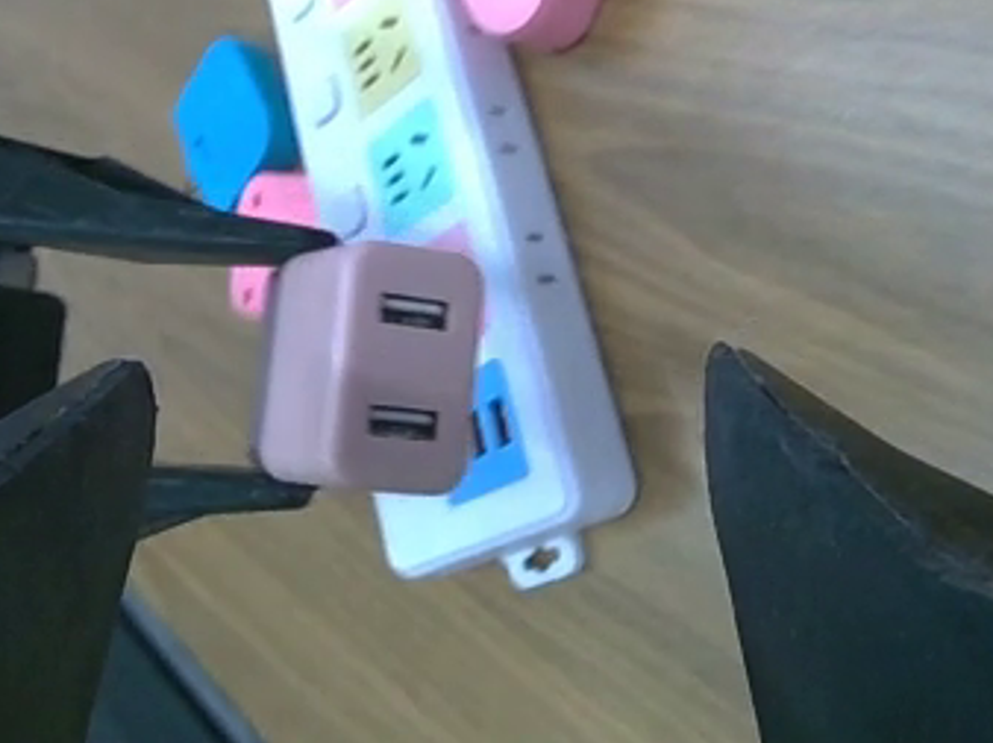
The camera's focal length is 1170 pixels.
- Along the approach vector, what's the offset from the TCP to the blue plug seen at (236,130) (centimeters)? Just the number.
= 23.8
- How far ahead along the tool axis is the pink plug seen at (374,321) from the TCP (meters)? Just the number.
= 0.026
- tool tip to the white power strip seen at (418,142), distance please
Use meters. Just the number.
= 0.208
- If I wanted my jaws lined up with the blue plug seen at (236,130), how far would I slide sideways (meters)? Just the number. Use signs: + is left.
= +0.083
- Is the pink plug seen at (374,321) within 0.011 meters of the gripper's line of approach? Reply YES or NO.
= NO
